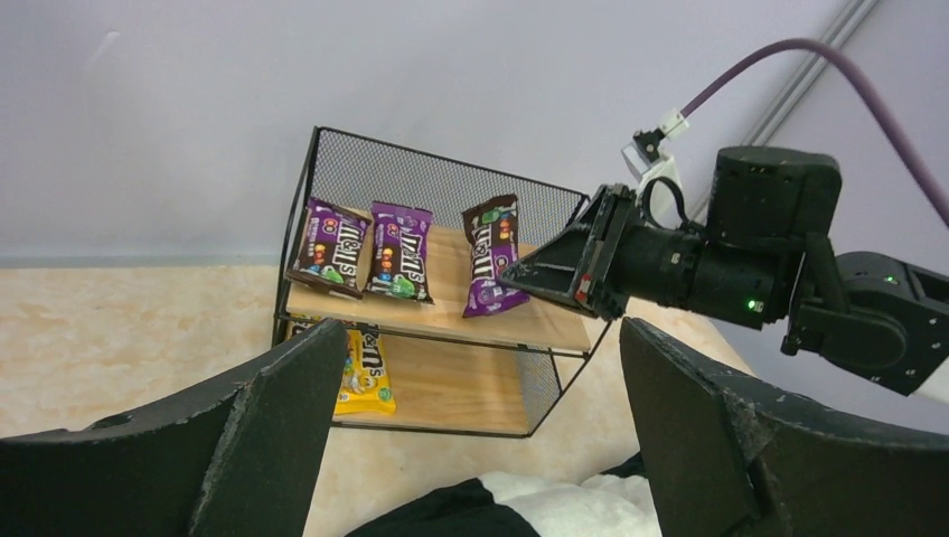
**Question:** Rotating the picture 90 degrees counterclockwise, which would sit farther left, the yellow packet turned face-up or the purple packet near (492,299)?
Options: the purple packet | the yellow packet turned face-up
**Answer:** the purple packet

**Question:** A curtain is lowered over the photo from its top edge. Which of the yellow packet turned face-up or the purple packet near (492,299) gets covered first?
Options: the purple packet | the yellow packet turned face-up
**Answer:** the purple packet

